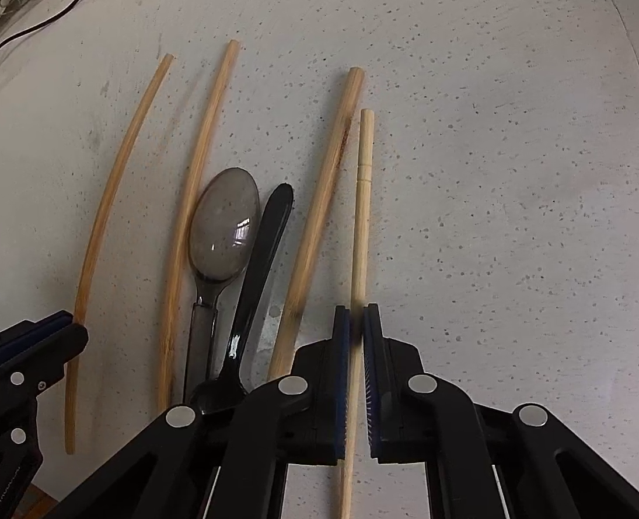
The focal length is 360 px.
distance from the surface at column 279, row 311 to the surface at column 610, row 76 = 18.8 centimeters
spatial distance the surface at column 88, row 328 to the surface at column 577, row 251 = 25.0 centimeters
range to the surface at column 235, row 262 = 14.3 centimeters
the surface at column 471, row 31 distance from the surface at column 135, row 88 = 17.5 centimeters
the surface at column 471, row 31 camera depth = 12.6 centimeters
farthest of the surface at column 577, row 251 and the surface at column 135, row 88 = The surface at column 135, row 88
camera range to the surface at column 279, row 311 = 14.6 centimeters
